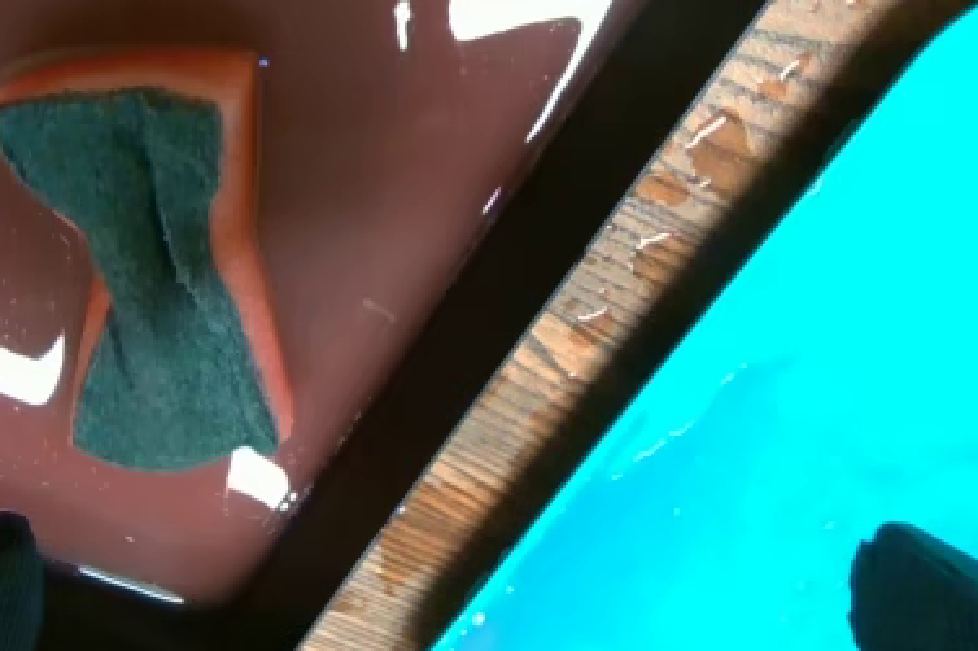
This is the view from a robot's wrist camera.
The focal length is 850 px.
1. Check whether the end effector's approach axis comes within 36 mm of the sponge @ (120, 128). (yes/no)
no
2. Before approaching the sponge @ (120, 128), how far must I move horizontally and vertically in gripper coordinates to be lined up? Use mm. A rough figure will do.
Left 62 mm, up 24 mm.
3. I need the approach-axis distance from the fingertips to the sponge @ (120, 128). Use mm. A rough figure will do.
About 85 mm.
